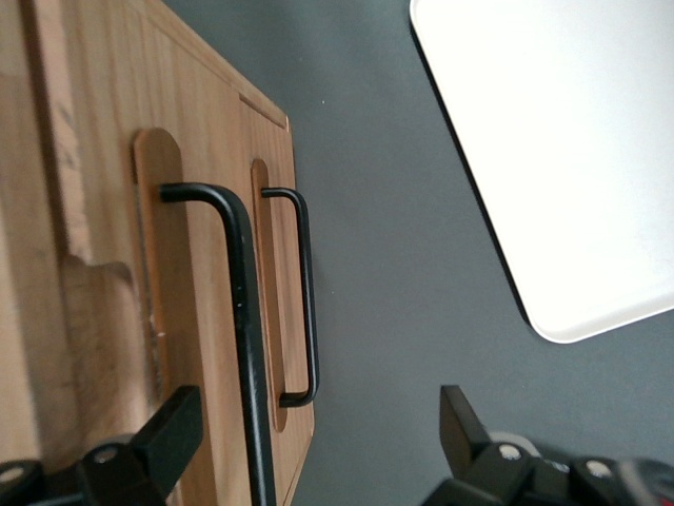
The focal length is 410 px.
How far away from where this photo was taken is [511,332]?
0.41m

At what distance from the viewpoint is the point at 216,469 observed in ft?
0.58

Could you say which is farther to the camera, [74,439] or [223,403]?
[223,403]

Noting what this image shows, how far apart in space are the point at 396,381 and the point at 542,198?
0.776 ft

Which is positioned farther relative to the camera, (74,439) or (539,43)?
(539,43)

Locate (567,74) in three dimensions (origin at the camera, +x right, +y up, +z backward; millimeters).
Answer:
(209, 166, -372)

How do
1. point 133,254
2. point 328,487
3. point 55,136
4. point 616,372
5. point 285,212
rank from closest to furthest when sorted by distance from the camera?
point 55,136 < point 133,254 < point 285,212 < point 616,372 < point 328,487

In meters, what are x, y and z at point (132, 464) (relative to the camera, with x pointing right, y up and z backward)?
(-0.048, -0.048, -0.092)

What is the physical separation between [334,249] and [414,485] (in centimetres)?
27.7

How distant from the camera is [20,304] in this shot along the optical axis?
0.10 m

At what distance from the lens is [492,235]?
0.40 m

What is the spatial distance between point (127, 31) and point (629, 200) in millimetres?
422

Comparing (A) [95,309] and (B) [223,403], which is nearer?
(A) [95,309]

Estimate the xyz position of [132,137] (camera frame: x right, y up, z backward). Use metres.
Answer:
(-0.073, 0.040, -0.139)

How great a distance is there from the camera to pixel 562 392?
412 mm

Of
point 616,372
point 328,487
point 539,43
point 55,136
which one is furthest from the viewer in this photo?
point 328,487

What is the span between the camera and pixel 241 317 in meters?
0.16

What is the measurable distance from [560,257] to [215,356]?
13.57 inches

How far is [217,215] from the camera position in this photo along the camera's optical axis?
0.20 metres

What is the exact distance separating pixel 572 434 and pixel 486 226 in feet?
0.78

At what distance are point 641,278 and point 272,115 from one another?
0.38 m

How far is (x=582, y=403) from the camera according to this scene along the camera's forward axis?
1.348 ft

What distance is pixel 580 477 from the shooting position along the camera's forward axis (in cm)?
8.7
